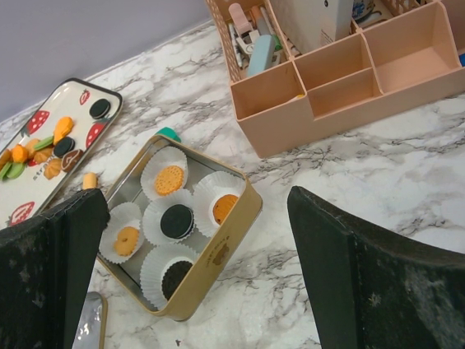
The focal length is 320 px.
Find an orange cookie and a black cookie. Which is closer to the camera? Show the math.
Orange cookie: at (169, 179), depth ≈ 46.5 cm
Black cookie: at (179, 270), depth ≈ 39.1 cm
Comparison: 39.1 < 46.5
Closer: black cookie
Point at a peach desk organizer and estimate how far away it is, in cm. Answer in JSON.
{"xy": [397, 64], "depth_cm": 39.5}
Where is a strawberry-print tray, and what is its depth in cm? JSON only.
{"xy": [1, 204], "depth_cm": 64.1}
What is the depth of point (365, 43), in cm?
36.0
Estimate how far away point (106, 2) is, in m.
0.632
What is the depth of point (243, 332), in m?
0.337
